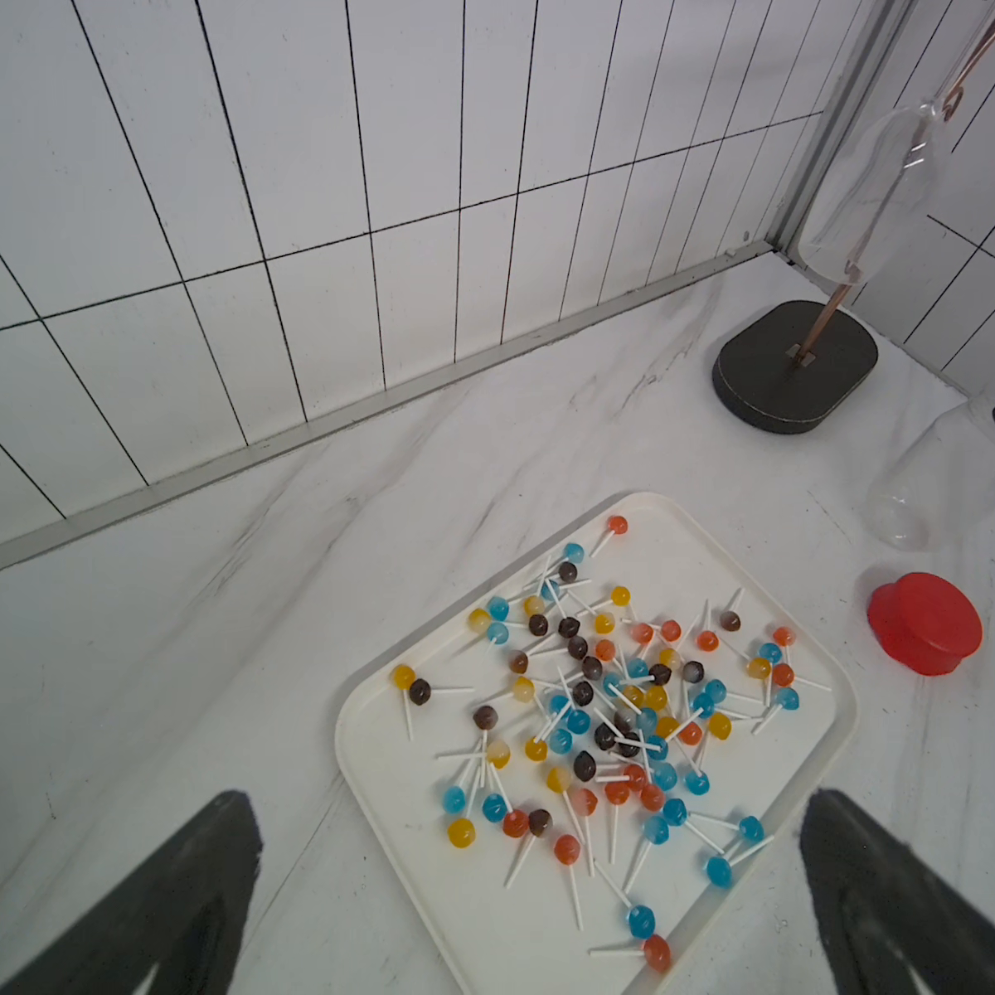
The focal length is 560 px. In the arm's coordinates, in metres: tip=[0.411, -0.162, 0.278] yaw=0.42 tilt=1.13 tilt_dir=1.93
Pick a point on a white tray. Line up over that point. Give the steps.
White tray: pixel (509, 941)
Spot straight below the gripper: (458, 915)
Gap right in the image ≈ 0.027 m
Gap up in the image ≈ -0.010 m
Image right, in the arm's axes = (cos(yaw), sin(yaw)) = (cos(0.42), sin(0.42)) = (0.913, 0.408)
Image up, in the arm's axes = (-sin(yaw), cos(yaw)) = (-0.408, 0.913)
Move = gap right × image right + gap up × image up = 0.027 × (0.913, 0.408) + (-0.010) × (-0.408, 0.913) = (0.029, 0.002) m
Target = tip + move = (0.411, -0.162) + (0.029, 0.002) = (0.440, -0.160) m
Length of the move = √(0.029² + 0.002²) = 0.029 m
Lined up to begin with (within 0.02 m)? 0.029 ≥ 0.02, so no
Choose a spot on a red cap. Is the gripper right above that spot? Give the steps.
Red cap: pixel (924, 619)
Spot straight below the gripper: (458, 915)
Gap right in the image ≈ 0.323 m
Gap up in the image ≈ 0.166 m
Image right, in the arm's axes = (cos(yaw), sin(yaw)) = (cos(0.42), sin(0.42)) = (0.913, 0.408)
Image up, in the arm's axes = (-sin(yaw), cos(yaw)) = (-0.408, 0.913)
Move = gap right × image right + gap up × image up = 0.323 × (0.913, 0.408) + 0.166 × (-0.408, 0.913) = (0.227, 0.283) m
Target = tip + move = (0.411, -0.162) + (0.227, 0.283) = (0.638, 0.121) m
Length of the move = √(0.227² + 0.283²) = 0.363 m
Lined up (within 0.02 m)? 0.363 ≥ 0.02, so no
